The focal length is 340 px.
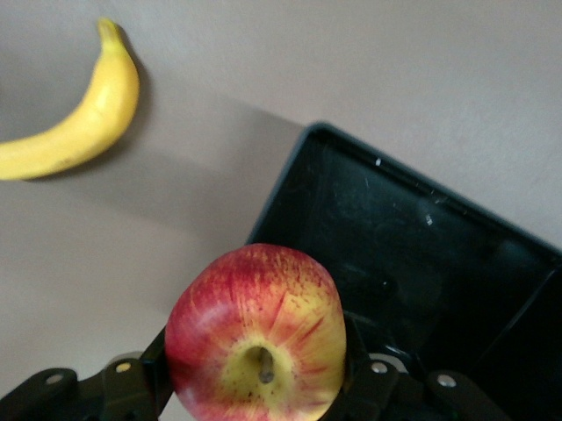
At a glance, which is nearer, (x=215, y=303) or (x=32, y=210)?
(x=215, y=303)

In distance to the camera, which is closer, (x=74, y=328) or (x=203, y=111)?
(x=203, y=111)

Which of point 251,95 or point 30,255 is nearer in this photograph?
point 251,95

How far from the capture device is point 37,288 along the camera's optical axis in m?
0.388

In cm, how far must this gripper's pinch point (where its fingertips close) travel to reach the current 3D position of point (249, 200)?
20.0

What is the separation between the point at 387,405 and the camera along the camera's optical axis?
0.094 metres

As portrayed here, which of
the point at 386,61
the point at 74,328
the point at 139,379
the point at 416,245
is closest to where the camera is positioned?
the point at 139,379

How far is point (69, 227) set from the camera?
0.364 meters

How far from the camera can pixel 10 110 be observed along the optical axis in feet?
1.081

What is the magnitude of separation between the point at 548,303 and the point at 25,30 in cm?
58.2

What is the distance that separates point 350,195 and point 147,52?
0.233 meters

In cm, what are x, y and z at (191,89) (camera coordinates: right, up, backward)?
(-8.6, 11.7, -31.7)

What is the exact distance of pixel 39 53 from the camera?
1.026 ft

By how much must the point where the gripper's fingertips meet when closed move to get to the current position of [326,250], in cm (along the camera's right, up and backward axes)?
(5.5, 2.4, -19.5)

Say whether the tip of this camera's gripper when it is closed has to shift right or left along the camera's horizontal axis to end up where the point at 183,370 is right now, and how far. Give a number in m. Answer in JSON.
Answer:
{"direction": "left", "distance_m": 0.025}

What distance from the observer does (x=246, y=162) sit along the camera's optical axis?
0.336 metres

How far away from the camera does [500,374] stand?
377 millimetres

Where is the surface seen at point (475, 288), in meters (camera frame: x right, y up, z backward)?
(0.208, -0.080, -0.366)

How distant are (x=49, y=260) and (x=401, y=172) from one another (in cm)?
39.1

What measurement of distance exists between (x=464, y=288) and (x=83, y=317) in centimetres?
43.5

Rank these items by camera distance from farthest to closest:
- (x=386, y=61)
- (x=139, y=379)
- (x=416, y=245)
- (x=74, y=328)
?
(x=74, y=328) → (x=416, y=245) → (x=386, y=61) → (x=139, y=379)

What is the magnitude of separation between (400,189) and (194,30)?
0.800ft

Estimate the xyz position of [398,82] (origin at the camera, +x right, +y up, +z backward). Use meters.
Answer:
(0.104, 0.120, -0.309)

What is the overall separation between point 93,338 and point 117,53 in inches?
12.67

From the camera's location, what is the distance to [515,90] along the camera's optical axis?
308 millimetres

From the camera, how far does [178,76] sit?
1.032 feet

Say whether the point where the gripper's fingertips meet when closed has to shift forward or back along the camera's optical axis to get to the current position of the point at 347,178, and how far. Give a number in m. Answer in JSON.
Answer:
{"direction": "forward", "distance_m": 0.171}
